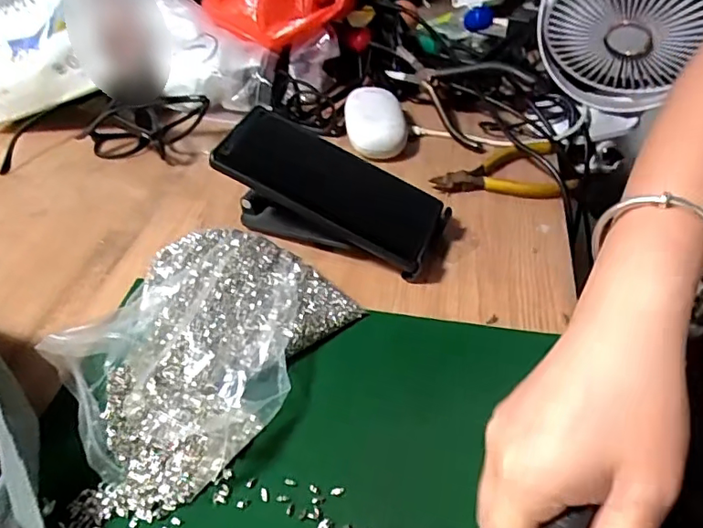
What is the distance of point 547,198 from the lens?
465 millimetres

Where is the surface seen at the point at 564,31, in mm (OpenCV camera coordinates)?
(199, -217, 520)

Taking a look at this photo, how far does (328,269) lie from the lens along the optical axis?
40.8 centimetres

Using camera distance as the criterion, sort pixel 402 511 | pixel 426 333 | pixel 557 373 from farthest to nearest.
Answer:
pixel 426 333, pixel 402 511, pixel 557 373

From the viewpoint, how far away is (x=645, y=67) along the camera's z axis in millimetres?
527

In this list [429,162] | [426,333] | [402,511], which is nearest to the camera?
[402,511]

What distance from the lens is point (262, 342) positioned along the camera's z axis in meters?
0.338

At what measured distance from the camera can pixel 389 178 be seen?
43.2 centimetres

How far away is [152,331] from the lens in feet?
1.124

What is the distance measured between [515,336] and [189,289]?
0.211 m

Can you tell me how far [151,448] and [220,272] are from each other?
0.113 metres

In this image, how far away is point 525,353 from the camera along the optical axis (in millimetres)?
345

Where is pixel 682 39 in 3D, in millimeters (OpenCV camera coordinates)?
(285, -193, 479)

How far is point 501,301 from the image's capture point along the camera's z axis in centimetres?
37.9

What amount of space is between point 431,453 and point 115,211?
325 mm

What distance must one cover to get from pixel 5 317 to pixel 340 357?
0.757ft

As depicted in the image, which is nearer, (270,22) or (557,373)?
(557,373)

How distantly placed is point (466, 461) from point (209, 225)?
276mm

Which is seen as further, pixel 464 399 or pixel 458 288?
pixel 458 288

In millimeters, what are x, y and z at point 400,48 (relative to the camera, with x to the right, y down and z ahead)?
(50, -220, 569)

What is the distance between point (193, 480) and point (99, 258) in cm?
21.0

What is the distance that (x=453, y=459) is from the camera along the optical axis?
0.961 ft

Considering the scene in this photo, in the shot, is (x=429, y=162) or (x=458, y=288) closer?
(x=458, y=288)
